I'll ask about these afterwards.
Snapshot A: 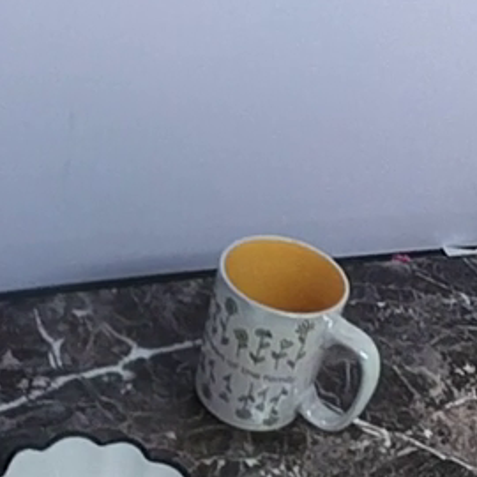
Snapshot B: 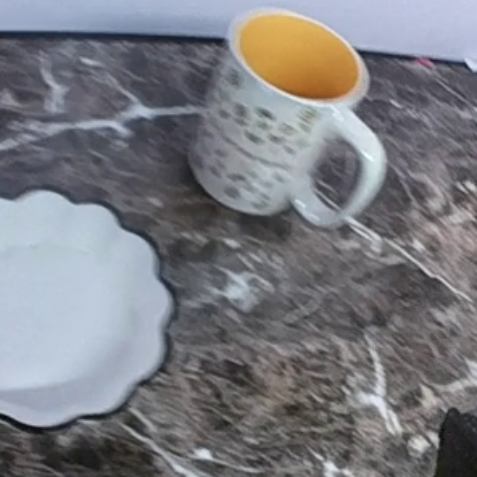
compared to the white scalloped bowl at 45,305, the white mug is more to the right in this shot.
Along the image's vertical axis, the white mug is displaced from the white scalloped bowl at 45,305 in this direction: up.
